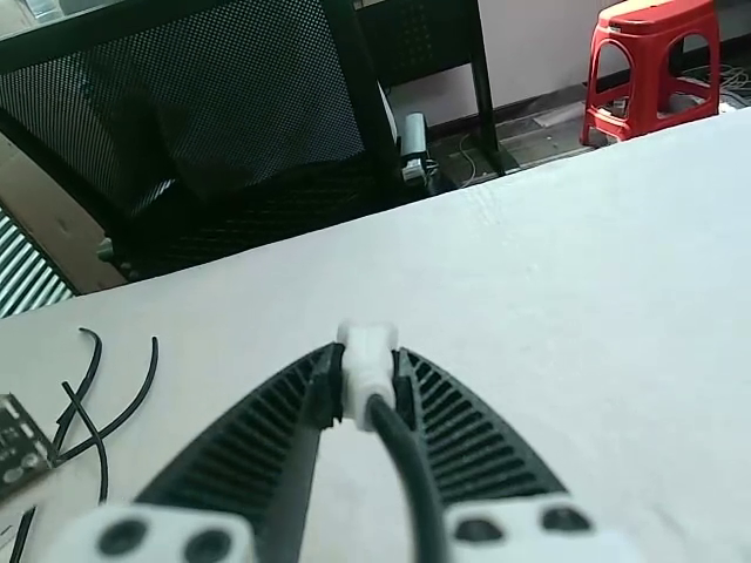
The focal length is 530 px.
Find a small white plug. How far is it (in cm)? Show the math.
Pixel: (365, 366)
Endpoints: (343, 376), (392, 376)
Size in pixels = 392 - 343 = 49 px
True size ≈ 1.2 cm
Distance = focal length × true size / size in pixels = 530 × 1.2 / 49 = 13.0 cm
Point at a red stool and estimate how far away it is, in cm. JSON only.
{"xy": [650, 54], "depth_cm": 151.8}
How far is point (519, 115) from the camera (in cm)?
226.0
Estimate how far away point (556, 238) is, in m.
0.377
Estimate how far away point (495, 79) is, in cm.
216.5
